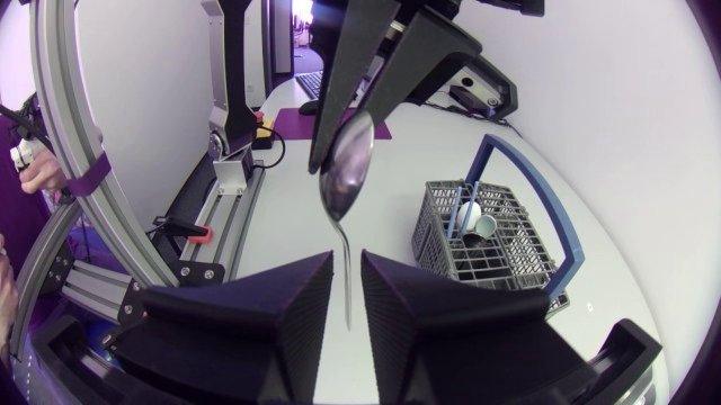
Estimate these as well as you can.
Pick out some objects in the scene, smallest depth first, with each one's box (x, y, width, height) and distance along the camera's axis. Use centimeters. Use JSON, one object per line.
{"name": "gray plastic cutlery basket", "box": [411, 135, 173, 181], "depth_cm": 24.3}
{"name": "white cup", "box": [474, 215, 23, 23], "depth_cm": 25.6}
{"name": "white cup", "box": [456, 201, 26, 31], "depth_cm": 26.8}
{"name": "purple mat", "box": [274, 108, 118, 33], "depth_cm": 75.8}
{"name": "black computer mouse", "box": [299, 100, 20, 16], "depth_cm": 80.9}
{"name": "computer keyboard", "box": [295, 71, 27, 29], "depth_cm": 111.2}

